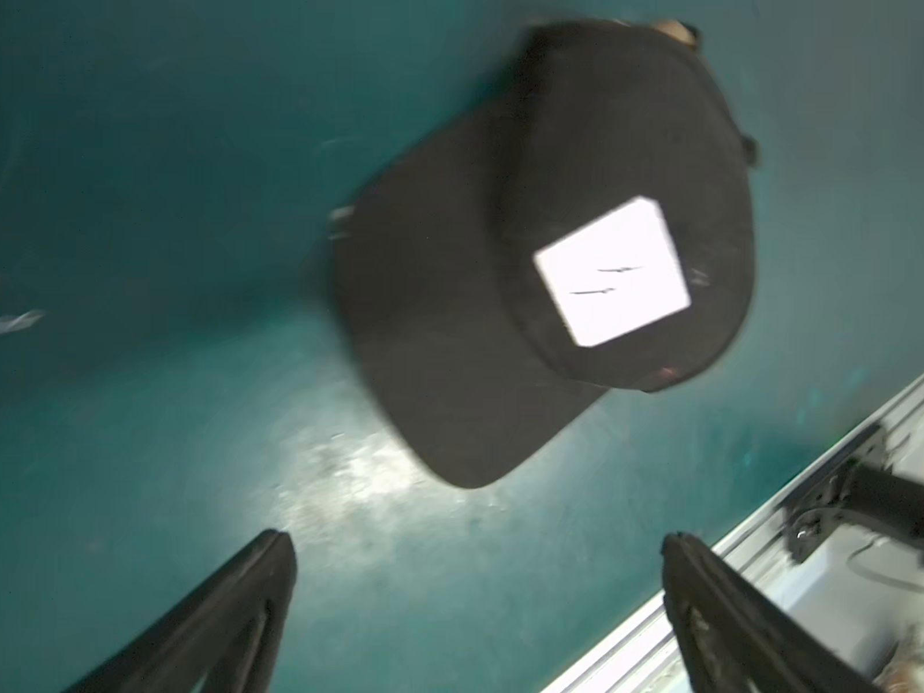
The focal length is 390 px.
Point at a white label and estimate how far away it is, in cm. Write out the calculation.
Position in the image: (611, 272)
Opposite edges: (591, 222), (636, 328)
Apparent size = √((636 − 591)² + (328 − 222)²) = 115 px
Actual size ≈ 5.0 cm
Depth = focal length × actual size / apparent size = 390 × 5.0 / 115 = 17.0 cm
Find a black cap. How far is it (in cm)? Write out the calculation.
Position in the image: (546, 263)
Opposite edges: (353, 341), (740, 136)
Apparent size = √((740 − 353)² + (341 − 136)²) = 438 px
Actual size ≈ 18.3 cm
Depth = focal length × actual size / apparent size = 390 × 18.3 / 438 = 16.3 cm
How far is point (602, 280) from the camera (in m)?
0.168
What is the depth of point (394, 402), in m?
0.184
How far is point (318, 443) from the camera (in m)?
0.176
